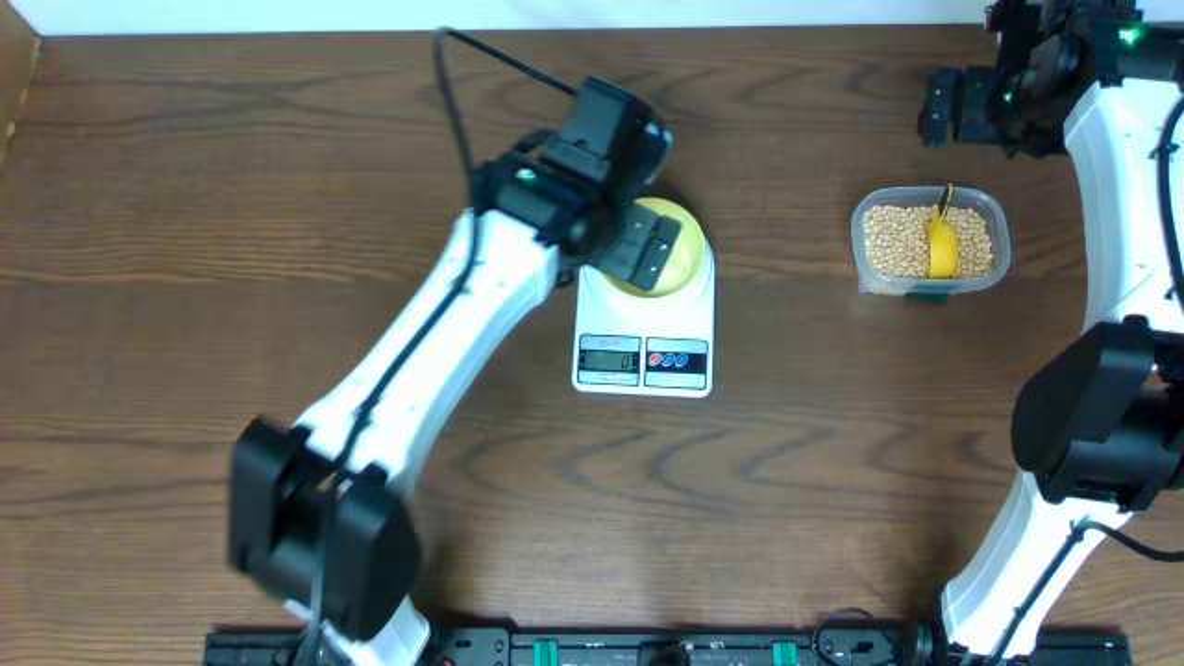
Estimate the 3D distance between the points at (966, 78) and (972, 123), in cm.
3.8
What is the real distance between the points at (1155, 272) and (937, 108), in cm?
31.8
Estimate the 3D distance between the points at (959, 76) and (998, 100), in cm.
4.7
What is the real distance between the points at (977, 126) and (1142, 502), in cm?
35.4
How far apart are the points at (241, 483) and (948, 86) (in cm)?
66.1
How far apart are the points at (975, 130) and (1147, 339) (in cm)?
32.6
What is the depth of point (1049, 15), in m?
0.642
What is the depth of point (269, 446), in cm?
43.3
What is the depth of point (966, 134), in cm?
73.7
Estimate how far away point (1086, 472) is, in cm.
52.0
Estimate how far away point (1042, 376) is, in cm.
53.4
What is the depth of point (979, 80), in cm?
73.3
